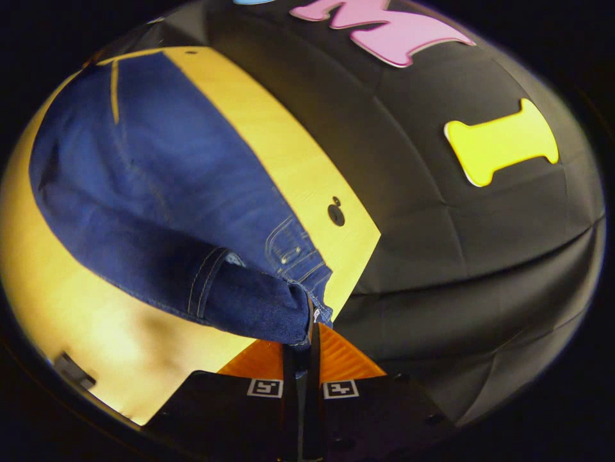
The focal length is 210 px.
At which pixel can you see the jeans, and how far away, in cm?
(143, 192), 18.4 cm

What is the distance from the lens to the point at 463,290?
0.475m

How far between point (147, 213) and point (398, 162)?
0.494 m

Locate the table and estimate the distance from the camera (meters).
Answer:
[271,147], 0.398 meters

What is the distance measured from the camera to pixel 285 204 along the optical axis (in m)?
0.354

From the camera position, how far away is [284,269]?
0.306 metres

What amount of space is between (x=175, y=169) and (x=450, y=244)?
65.9 cm

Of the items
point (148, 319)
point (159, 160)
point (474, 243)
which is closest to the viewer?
point (148, 319)

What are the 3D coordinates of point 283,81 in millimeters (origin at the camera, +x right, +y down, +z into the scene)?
(-56, -447, 398)

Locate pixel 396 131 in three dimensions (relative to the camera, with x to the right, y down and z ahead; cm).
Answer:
(19.9, -24.8, 37.3)

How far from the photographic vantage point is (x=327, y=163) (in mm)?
521

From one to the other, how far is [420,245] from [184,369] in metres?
0.638

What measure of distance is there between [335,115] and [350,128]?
5.3cm

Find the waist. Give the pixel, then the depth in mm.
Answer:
(297, 256), 335 mm

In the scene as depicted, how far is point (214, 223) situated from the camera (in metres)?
0.248

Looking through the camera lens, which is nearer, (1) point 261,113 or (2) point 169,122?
(2) point 169,122

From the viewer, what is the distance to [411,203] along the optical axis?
1.585 feet

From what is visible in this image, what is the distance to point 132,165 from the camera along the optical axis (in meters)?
0.179

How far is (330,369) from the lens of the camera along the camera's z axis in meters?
0.071

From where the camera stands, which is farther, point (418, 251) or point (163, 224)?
point (418, 251)
